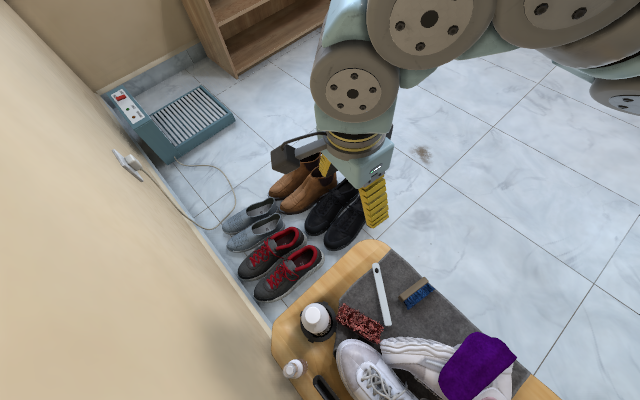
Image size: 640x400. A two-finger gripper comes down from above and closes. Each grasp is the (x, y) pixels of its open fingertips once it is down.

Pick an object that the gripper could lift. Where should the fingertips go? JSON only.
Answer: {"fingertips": [[294, 320], [333, 313]]}

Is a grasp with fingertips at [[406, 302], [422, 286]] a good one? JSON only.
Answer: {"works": false, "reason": "too_narrow"}

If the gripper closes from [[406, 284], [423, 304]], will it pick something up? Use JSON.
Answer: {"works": true}

